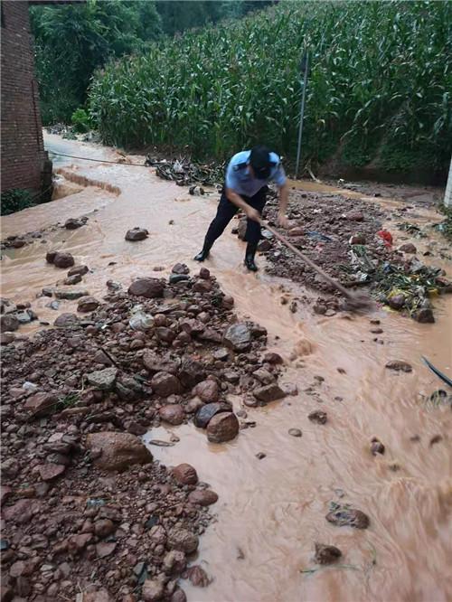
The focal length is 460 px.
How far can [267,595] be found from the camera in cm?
181

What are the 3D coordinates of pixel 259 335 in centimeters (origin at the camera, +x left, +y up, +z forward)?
(-25, -26, 343)

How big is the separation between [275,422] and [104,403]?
3.25 feet

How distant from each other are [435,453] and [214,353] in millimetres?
1479

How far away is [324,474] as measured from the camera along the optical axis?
7.81 ft

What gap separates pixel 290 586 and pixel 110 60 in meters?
19.6

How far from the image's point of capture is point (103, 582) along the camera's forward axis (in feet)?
5.69

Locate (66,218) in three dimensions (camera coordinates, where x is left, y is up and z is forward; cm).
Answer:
(246, 128, 710)

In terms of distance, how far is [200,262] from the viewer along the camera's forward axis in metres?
4.98

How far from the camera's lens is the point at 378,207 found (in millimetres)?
6961

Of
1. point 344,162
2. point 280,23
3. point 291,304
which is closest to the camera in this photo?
point 291,304

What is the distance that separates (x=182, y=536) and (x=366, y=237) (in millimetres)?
4351

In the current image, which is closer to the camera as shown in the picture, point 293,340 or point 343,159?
point 293,340

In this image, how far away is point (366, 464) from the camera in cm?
246

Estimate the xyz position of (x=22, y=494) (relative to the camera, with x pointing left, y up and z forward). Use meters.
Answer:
(0.88, -0.84, 1.99)

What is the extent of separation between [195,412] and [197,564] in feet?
3.02

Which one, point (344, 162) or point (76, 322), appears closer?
point (76, 322)

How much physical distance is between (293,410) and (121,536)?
1.28 m

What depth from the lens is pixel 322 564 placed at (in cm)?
191

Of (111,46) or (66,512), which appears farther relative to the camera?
(111,46)

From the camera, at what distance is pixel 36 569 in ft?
5.67

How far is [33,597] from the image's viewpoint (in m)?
1.65

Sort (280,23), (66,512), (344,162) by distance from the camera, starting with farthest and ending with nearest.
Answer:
(280,23) → (344,162) → (66,512)
